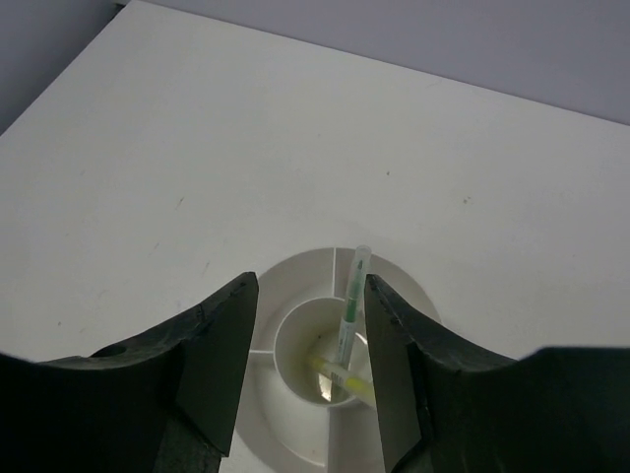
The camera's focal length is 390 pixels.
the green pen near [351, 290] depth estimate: 23 cm
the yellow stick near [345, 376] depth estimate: 22 cm
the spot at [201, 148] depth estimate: 45 cm
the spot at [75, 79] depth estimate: 54 cm
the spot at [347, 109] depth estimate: 44 cm
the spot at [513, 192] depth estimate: 37 cm
